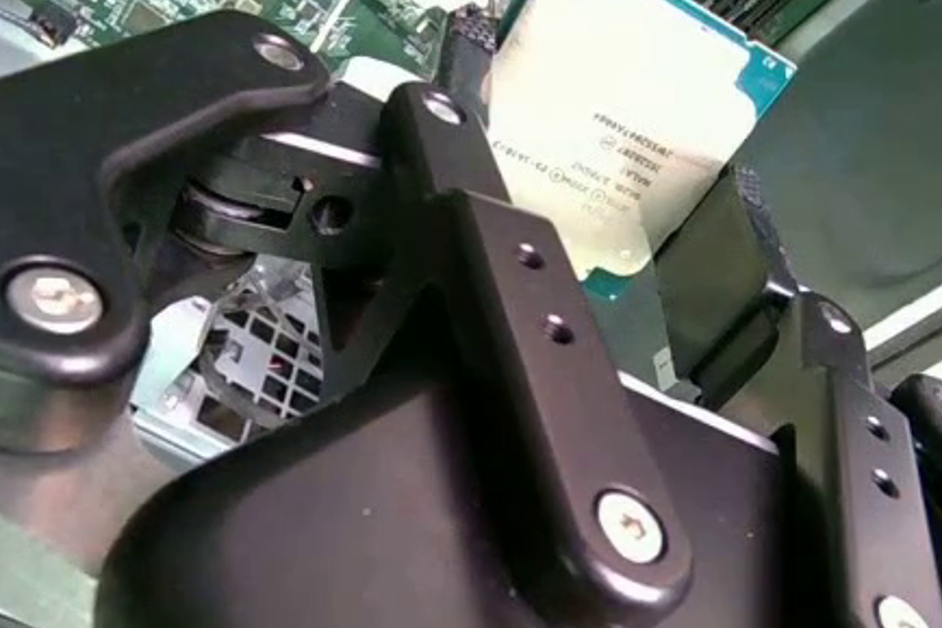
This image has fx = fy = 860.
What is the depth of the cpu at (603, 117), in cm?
16.0
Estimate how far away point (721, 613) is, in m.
0.082
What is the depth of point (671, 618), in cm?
7.9
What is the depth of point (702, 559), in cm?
8.6
